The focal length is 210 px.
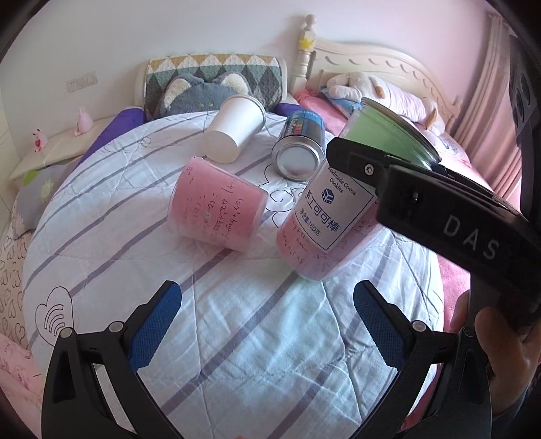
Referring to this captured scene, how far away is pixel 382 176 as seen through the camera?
7.9 cm

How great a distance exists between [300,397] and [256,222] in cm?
13.4

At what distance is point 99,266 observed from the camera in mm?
142

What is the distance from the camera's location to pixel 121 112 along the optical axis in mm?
677

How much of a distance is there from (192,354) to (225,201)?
11.3 centimetres

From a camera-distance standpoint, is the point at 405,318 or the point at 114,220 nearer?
the point at 405,318

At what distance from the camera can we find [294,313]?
5.86 inches

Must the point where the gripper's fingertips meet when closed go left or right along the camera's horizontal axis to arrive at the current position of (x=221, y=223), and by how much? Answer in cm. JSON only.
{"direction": "left", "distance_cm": 3.1}

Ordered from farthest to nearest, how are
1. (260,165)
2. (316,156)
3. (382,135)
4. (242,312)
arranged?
(260,165) > (316,156) > (242,312) > (382,135)

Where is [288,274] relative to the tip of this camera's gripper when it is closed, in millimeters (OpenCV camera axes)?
(20, 9, 42)

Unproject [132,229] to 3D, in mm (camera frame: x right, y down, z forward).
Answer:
(-131, 7, 175)

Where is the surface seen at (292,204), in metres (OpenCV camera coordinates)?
(0.029, -0.019, 0.227)

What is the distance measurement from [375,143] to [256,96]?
92.9cm

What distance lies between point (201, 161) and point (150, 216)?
0.279 feet

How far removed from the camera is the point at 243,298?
6.00 inches

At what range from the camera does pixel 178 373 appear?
0.105 m

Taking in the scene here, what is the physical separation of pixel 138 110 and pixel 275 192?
900 millimetres

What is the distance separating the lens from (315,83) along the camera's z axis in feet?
3.295

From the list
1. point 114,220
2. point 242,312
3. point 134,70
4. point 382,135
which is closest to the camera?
point 382,135

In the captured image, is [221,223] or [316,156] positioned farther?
[316,156]

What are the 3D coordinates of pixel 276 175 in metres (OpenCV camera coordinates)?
(0.013, -0.059, 0.257)

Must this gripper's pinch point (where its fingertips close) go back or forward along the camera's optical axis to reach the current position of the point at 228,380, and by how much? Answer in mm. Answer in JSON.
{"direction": "back", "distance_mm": 21}

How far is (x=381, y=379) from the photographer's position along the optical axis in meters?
0.111

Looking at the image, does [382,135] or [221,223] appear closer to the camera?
[382,135]

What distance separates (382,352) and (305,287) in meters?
0.100

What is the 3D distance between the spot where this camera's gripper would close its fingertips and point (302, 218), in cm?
4.6

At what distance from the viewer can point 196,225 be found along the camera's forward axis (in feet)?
0.491
